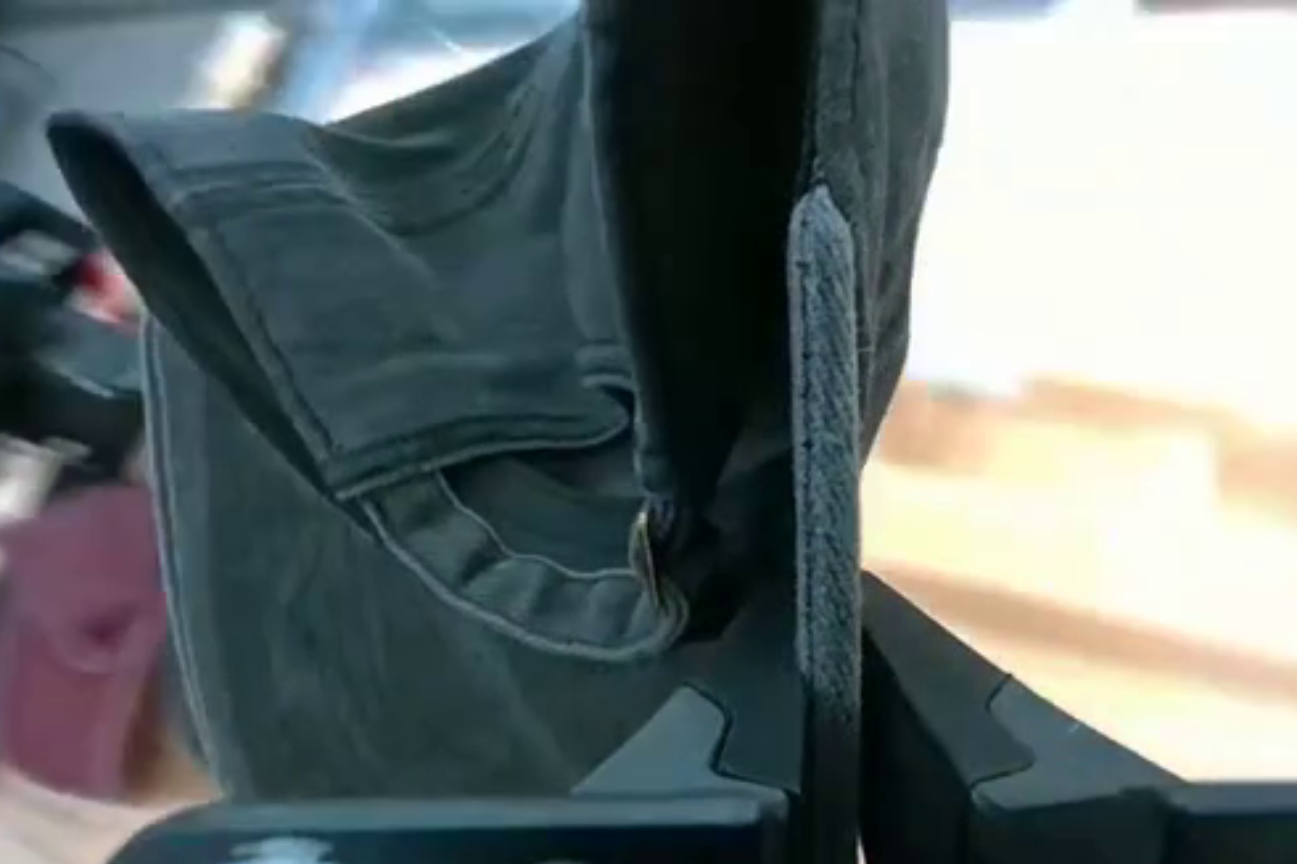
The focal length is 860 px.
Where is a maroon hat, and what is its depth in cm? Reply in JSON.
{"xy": [75, 632], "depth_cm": 54.9}
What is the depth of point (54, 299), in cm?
46.8
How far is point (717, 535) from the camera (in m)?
0.134
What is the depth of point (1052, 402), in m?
0.392
